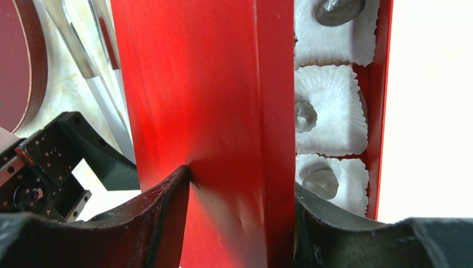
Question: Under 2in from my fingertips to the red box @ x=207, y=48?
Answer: No.

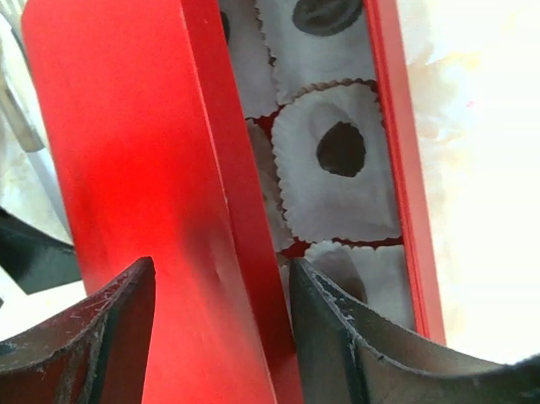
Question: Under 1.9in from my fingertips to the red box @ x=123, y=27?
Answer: No.

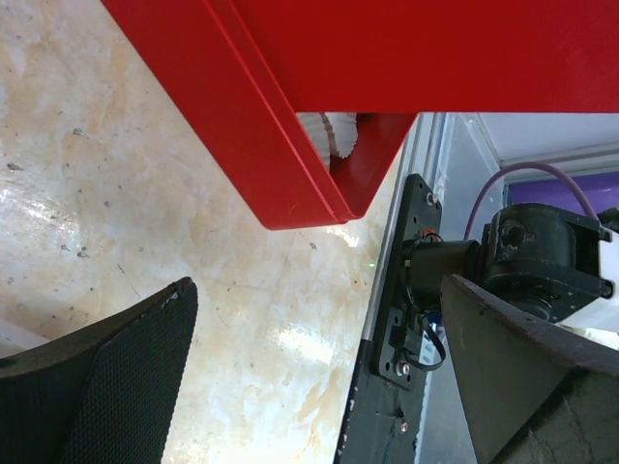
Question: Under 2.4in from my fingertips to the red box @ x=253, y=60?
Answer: No.

